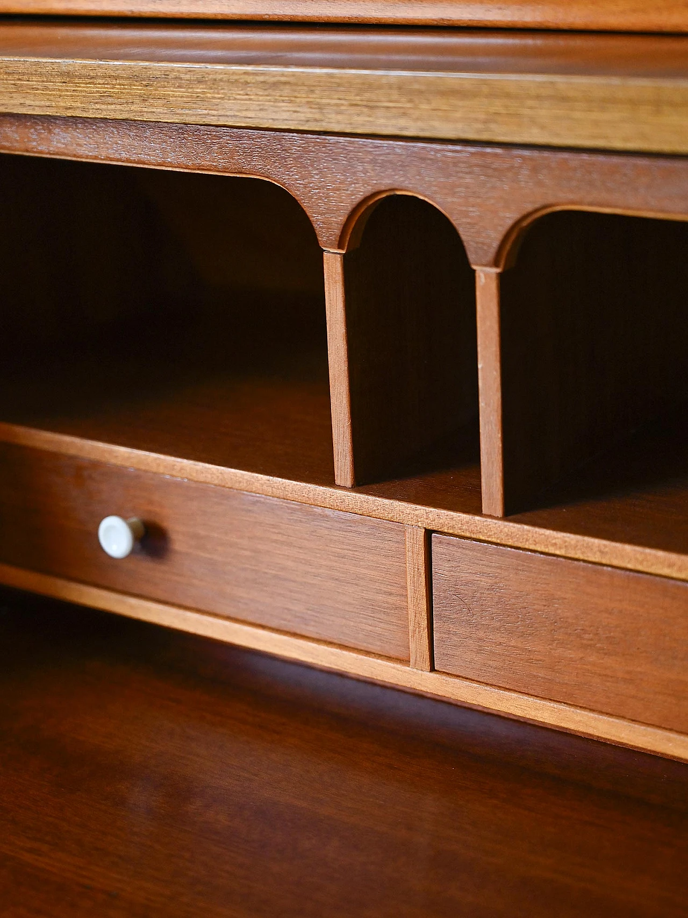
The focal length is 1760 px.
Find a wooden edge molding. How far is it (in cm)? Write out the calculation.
Pixel: (337, 369)
Edges: (332, 251), (345, 486)
Size in pixels = sqrt((345 - 332)^2 + (486 - 251)^2) = 235 px
Physical size: about 10.6 cm
Depth = focal length * physical size / size in pixels = 1760 * 10.6 / 235 = 79.4 cm
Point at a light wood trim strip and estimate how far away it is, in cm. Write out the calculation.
Pixel: (490, 390)
Edges: (486, 271), (494, 515)
Size in pixels = sqrt((494 - 486)^2 + (515 - 271)^2) = 244 px
Physical size: about 10.4 cm
Depth = focal length * physical size / size in pixels = 1760 * 10.4 / 244 = 75.0 cm
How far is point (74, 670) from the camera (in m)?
0.931
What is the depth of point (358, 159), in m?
0.745
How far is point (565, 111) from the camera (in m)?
0.683
